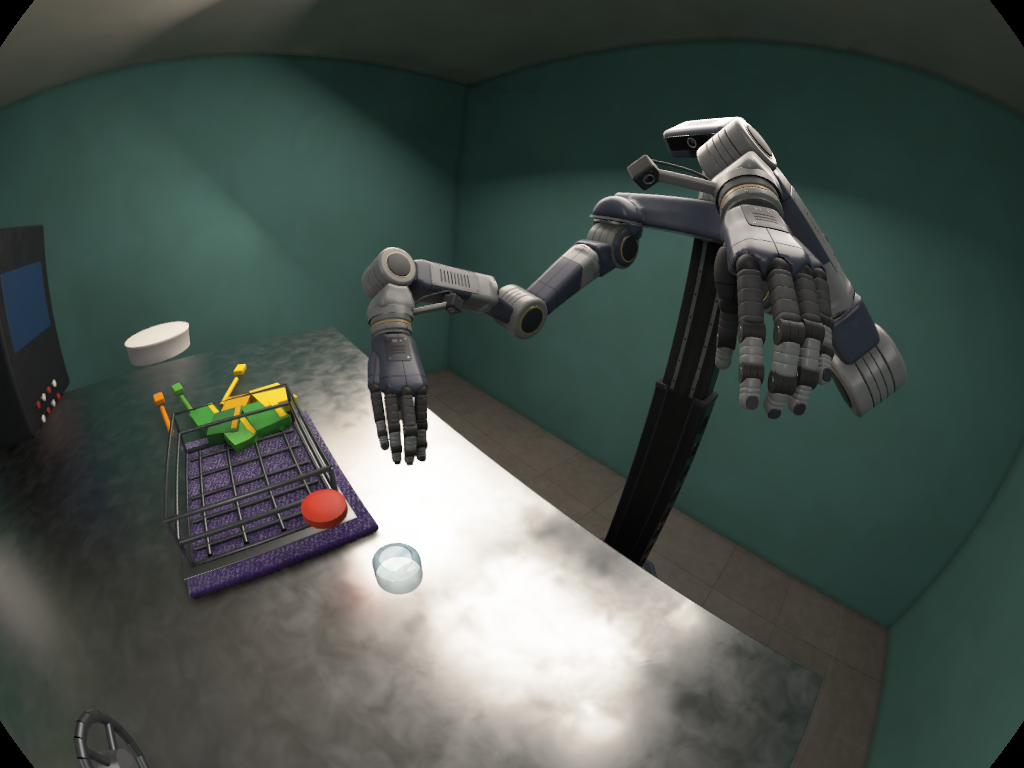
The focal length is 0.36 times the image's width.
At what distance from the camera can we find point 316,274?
228.2cm

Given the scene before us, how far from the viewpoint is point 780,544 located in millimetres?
1481

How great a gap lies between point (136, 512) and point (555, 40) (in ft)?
8.849

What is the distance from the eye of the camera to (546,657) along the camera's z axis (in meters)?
0.410

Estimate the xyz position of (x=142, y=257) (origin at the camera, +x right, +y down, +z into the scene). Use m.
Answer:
(-2.262, -0.774, 1.350)

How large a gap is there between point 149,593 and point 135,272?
224.8 cm

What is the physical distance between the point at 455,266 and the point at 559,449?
5.725 ft

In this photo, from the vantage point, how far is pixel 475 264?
281.7cm

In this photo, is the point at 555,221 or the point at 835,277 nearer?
the point at 835,277

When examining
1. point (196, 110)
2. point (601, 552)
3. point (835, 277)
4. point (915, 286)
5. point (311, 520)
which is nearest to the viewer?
point (835, 277)

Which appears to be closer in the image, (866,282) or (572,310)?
(866,282)

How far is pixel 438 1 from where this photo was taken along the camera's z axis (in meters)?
1.088

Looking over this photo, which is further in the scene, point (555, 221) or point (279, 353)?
point (555, 221)

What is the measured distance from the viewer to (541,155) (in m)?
2.081

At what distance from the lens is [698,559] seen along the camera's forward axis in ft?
5.257

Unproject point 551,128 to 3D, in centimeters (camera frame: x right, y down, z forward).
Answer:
(25.2, -163.1, 196.1)

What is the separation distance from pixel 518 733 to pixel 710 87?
228.8 centimetres

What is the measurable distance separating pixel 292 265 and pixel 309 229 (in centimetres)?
27.3

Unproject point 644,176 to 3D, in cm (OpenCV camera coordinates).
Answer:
(12.4, -19.4, 29.3)

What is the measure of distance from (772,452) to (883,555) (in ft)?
2.936

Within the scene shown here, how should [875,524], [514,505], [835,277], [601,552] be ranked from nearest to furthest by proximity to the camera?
[835,277] → [601,552] → [514,505] → [875,524]

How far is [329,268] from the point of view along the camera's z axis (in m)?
2.333

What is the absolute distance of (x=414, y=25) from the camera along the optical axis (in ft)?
4.338
